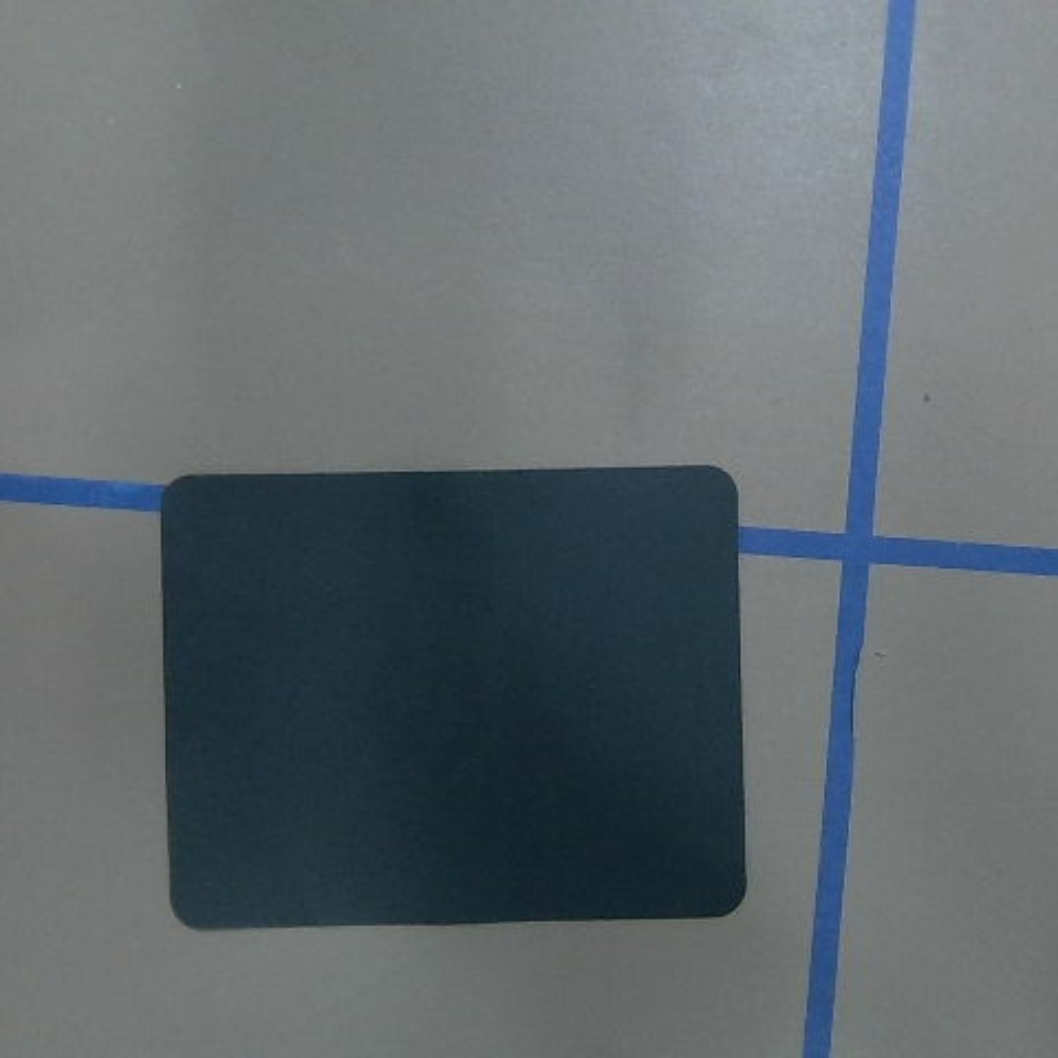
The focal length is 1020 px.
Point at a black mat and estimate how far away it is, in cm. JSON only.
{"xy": [450, 697], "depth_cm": 37.0}
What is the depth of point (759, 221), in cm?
37.2
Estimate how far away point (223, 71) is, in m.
0.367
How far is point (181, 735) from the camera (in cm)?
36.9
